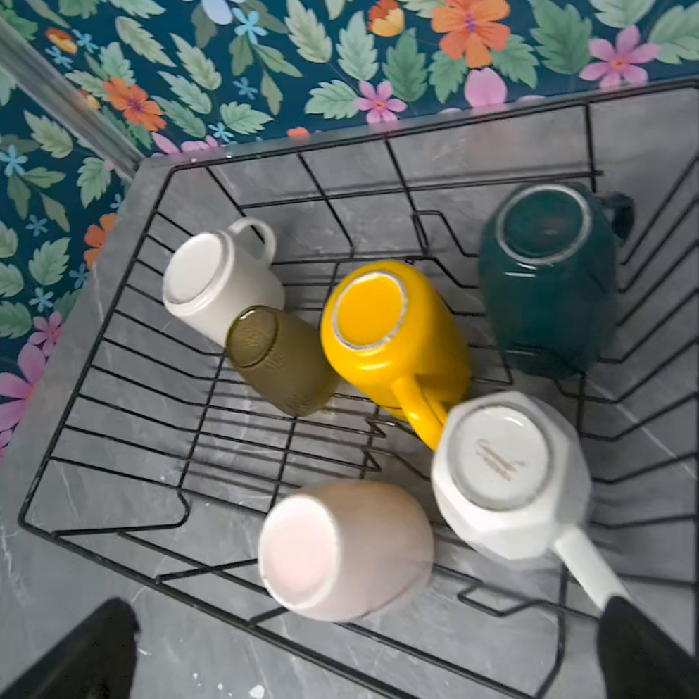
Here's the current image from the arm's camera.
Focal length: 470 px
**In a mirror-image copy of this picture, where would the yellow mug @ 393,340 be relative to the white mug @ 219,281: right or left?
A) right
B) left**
B)

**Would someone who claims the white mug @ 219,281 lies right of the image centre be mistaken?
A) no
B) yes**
B)

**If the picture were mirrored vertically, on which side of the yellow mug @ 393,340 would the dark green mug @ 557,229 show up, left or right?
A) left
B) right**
B)

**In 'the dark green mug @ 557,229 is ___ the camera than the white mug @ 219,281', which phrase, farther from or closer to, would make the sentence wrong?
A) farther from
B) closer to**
A)

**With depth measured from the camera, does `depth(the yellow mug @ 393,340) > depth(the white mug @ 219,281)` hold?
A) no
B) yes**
A)

